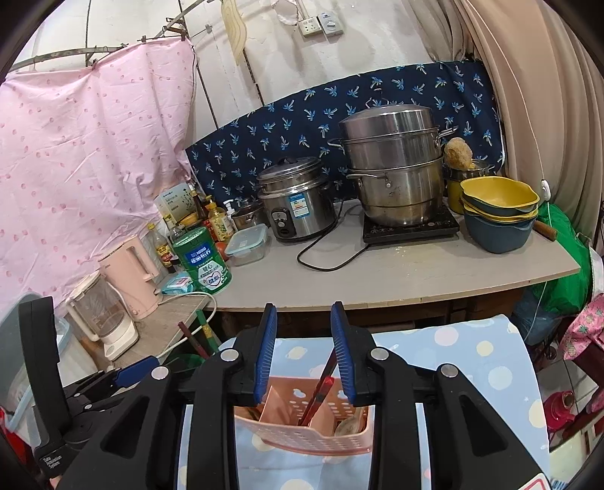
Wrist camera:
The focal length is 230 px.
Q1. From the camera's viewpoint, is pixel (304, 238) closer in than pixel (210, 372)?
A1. No

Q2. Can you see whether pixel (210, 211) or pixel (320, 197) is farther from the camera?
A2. Farther: pixel (210, 211)

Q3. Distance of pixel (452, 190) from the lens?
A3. 64.6 centimeters or so.

